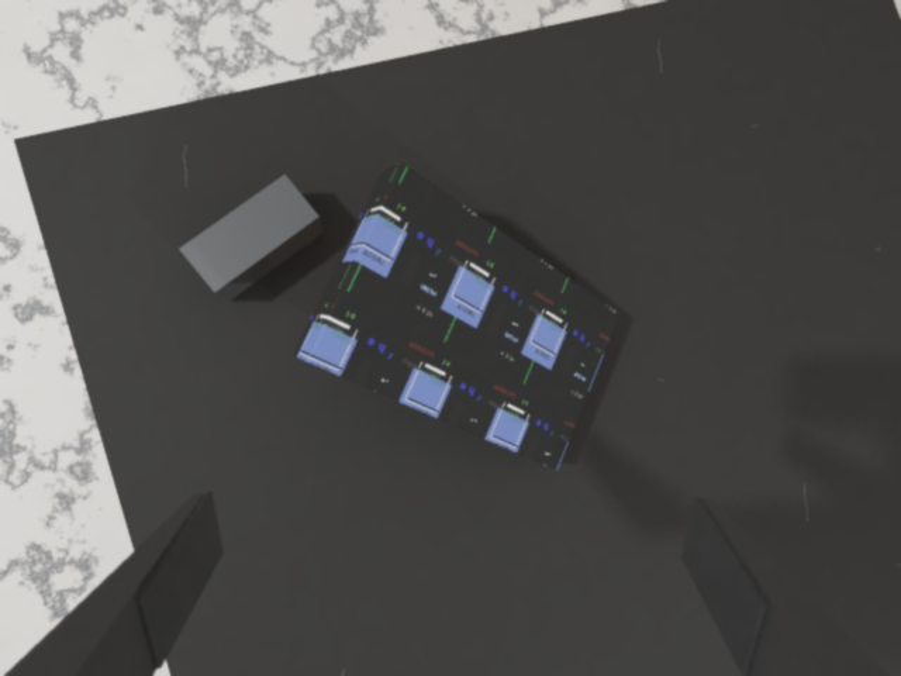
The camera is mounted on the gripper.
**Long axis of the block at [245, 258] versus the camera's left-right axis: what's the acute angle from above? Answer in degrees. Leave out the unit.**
39

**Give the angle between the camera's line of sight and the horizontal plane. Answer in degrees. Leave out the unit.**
80

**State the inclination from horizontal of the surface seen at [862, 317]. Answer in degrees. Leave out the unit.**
0

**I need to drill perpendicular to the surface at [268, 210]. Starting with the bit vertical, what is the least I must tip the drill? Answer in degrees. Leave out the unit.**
0

